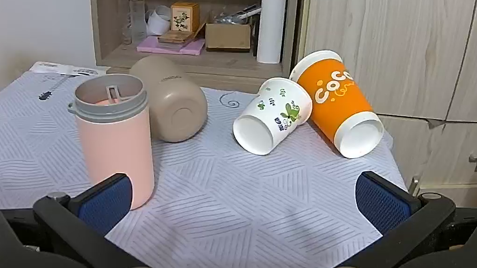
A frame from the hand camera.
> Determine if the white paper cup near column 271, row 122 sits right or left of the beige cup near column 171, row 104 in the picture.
right
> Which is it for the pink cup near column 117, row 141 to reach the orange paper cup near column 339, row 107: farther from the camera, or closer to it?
farther
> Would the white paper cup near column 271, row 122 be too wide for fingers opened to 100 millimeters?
no
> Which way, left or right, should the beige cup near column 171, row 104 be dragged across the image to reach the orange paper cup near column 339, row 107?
right
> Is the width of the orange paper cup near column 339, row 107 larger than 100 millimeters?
no
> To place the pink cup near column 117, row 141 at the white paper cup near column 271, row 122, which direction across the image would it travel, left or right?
right
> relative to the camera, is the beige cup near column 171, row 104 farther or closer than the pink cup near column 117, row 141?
farther
